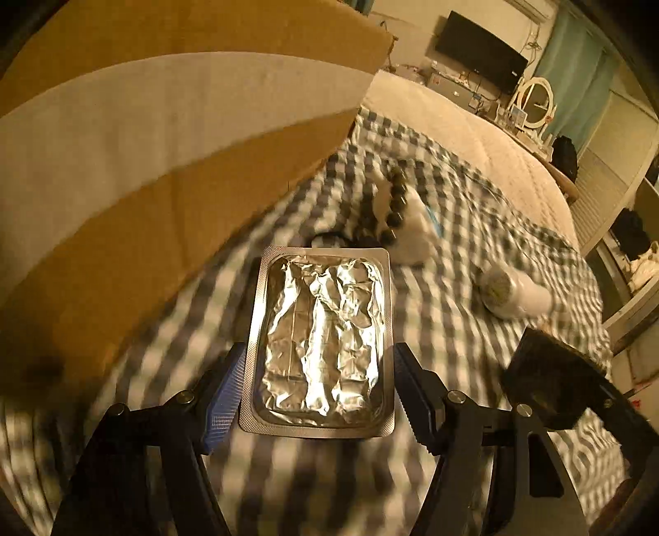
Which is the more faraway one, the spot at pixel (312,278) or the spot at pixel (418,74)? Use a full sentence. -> Of the two, the spot at pixel (312,278) and the spot at pixel (418,74), the farther is the spot at pixel (418,74).
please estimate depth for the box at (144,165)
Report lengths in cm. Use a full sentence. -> The distance from the camera to the box at (144,165) comes out to 4.2 centimeters.
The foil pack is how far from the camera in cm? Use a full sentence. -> Relative to the camera, the foil pack sits at a depth of 10.8 centimeters.
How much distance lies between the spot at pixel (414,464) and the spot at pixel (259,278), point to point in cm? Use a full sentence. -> The segment joining the spot at pixel (414,464) and the spot at pixel (259,278) has a length of 12.6 centimeters.
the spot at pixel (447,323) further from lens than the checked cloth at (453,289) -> No
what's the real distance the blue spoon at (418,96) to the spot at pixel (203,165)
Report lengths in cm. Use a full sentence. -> There isn't a blue spoon in this view.
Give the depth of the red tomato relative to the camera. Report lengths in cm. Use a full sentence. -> The camera can't see the red tomato from here.
